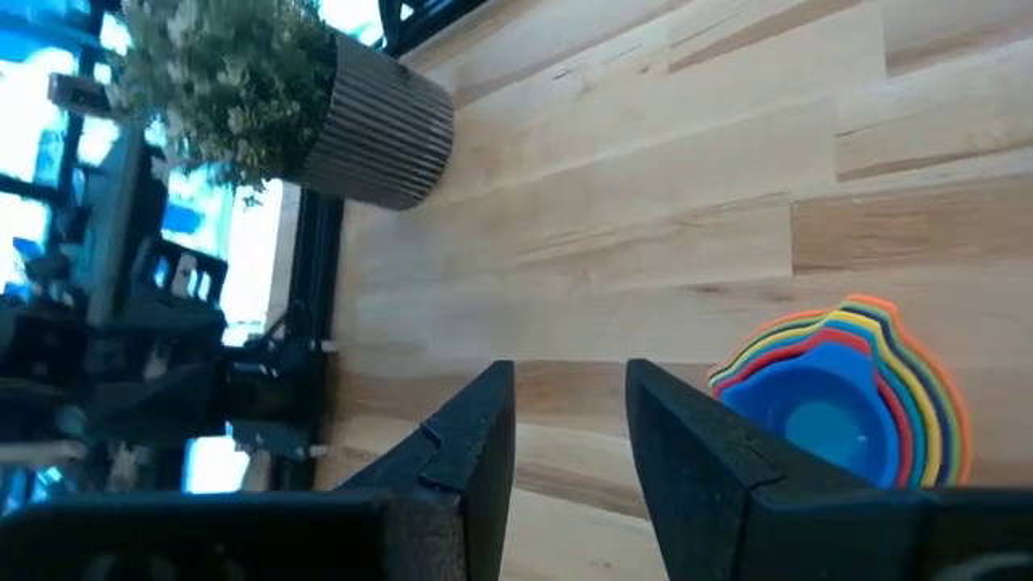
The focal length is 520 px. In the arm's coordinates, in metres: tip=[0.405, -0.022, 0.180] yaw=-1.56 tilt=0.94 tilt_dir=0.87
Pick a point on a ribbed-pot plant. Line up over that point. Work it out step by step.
Ribbed-pot plant: at (281, 102)
Where the gripper would land: (787, 387)
Error right in the picture ≈ -0.279 m
Error up in the picture ≈ 0.195 m
Picture right, in the arm's axes = (cos(yaw), sin(yaw)) = (cos(-1.56), sin(-1.56)) = (0.011, -1.000)
Picture up, in the arm's axes = (-sin(yaw), cos(yaw)) = (1.000, 0.011)
Move = error right * picture right + error up * picture up = -0.279 * (0.011, -1.000) + 0.195 * (1.000, 0.011) = (0.192, 0.281) m
Goal = tip + move = (0.405, -0.022) + (0.192, 0.281) = (0.597, 0.259) m
Length of the move = sqrt(0.192^2 + 0.281^2) = 0.340 m
Lined up before the move (within 0.02 m)? 0.340 >= 0.02, so no
